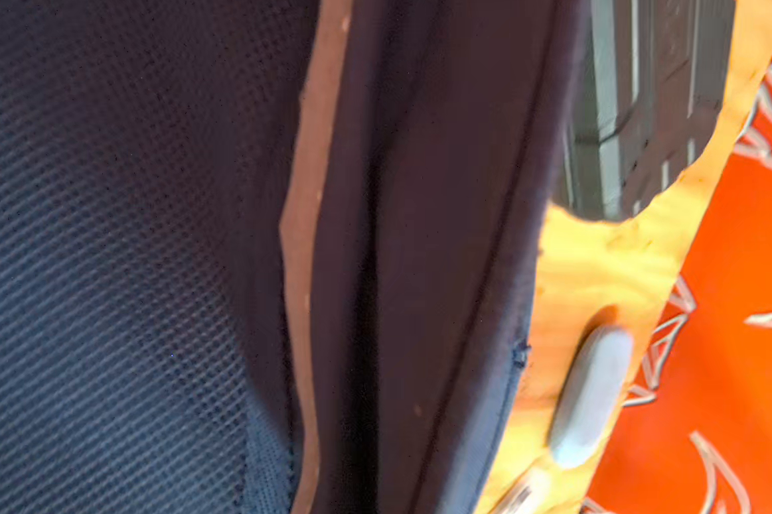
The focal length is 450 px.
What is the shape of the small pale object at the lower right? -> It is elongated with rounded ends.
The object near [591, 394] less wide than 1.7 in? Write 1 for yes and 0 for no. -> 0
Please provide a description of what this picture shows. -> The picture shows a close view of a dark fabric item with a blue mesh panel and a brown strip, beside a yellowish wooden surface holding a ribbed dark grey object and a smaller pale object, with a patterned orange material at the right.
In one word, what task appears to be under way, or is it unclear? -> Unclear
